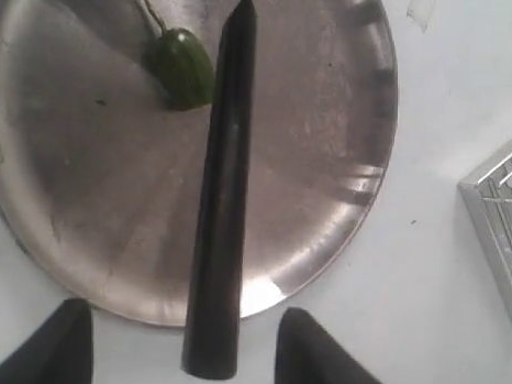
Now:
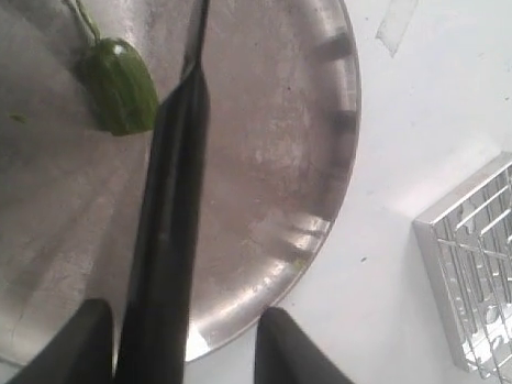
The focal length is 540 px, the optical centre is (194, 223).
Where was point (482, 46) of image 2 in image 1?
[510, 17]
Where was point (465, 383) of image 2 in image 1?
out of view
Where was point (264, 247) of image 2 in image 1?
[316, 210]
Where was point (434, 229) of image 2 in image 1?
[479, 189]
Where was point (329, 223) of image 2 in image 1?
[377, 183]
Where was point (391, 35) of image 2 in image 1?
[421, 12]
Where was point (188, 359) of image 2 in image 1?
[255, 312]
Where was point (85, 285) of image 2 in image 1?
[161, 247]
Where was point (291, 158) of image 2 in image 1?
[337, 129]
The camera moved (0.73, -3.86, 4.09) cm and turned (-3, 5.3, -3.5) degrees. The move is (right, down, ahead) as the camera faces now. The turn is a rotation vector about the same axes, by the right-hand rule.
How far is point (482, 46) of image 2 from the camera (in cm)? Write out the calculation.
Match in image 1: (510, 17)
Lens distortion: small
Corrected for the turn = (510, 17) rotated by (3, -5.3, 3.5) degrees = (464, 13)
Parallax in y = 13 - 46 = -33 px
Pixels from centre = 13 - 223 = -210 px
Depth = (focal length · move down - pixels from centre · move ahead) / parallax = (540 · (-3.86) - (-210) · 4.09) / (-33) = (-2084.4 - (-858.9)) / (-33) = -1225.5 / (-33) = 37.1 cm
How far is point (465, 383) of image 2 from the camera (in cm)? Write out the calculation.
Match in image 1: out of view, so can't triangulate
Depth by eye ≈ 43.6 cm
